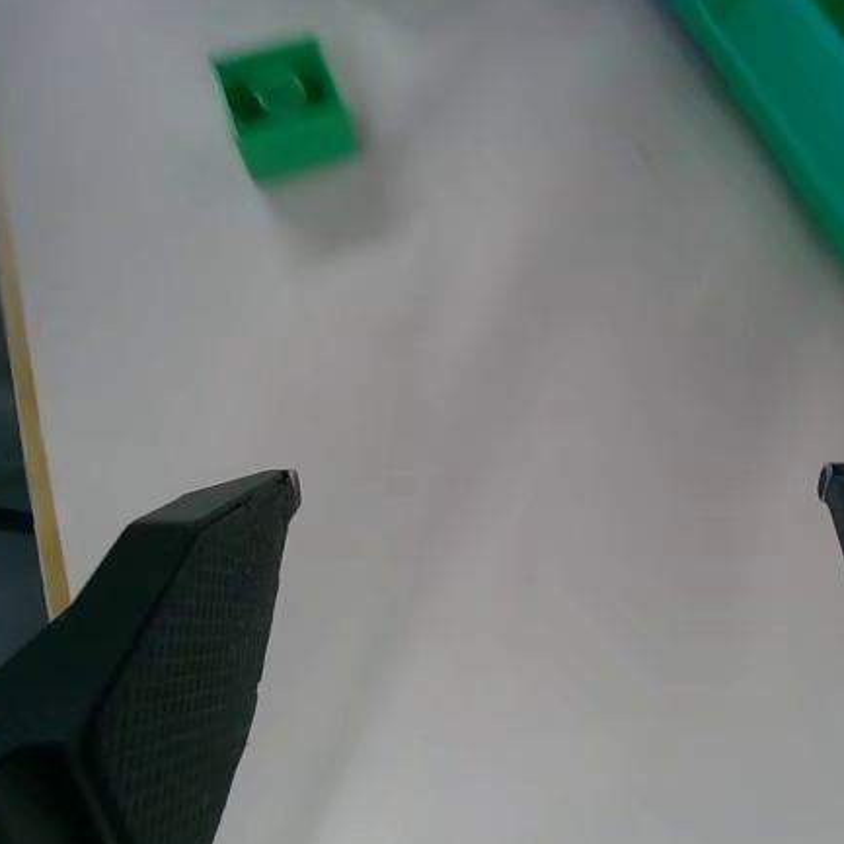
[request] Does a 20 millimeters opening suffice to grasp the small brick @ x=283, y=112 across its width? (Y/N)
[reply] N
